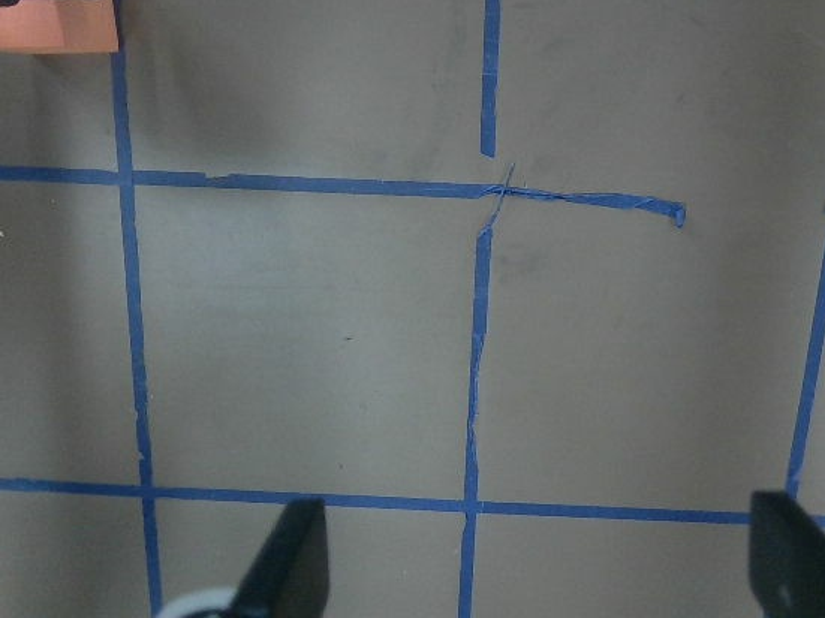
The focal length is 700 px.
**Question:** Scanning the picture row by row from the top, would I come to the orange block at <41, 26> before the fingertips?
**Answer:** Yes

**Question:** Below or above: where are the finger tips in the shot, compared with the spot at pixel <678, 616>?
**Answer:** Above

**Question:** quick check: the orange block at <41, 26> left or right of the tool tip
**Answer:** Left

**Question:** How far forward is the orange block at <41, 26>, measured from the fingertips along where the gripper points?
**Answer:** 9.7 inches

